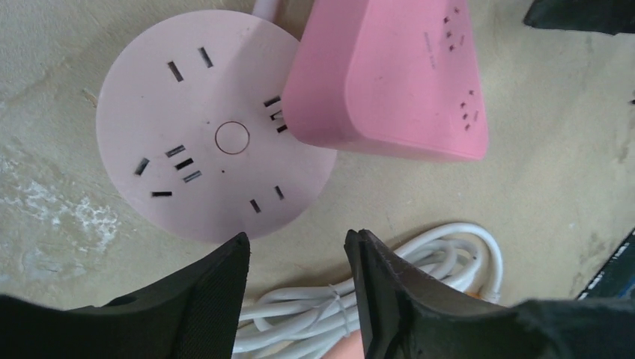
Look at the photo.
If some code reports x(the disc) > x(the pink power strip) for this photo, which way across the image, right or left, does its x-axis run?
left
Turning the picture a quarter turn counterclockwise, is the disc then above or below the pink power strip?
below
